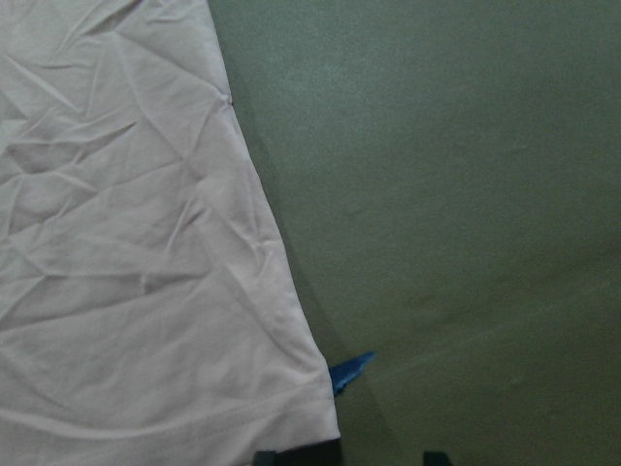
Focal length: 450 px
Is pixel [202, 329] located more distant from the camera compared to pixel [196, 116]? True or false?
false
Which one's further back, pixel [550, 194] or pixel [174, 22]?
I think pixel [174, 22].
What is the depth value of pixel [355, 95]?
7.8 inches, roughly.
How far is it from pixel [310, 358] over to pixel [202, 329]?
Roughly 1.7 inches.
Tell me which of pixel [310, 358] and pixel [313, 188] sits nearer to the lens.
Pixel [310, 358], by the look of it.
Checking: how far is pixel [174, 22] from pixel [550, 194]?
Somewhere around 7.4 inches.
